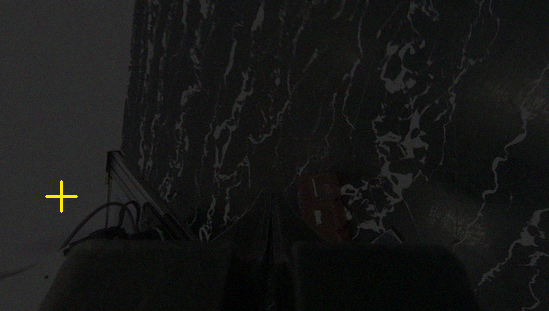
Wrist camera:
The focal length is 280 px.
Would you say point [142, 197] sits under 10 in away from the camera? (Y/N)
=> N
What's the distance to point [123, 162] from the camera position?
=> 26.3 in
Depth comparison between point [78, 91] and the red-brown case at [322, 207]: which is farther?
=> point [78, 91]
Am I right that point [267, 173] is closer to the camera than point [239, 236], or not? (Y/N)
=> N
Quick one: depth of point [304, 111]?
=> 12.0 in
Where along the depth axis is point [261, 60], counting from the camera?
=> 13.5 in
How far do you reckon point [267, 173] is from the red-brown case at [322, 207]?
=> 3.9 in
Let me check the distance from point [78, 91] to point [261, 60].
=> 19.1 in
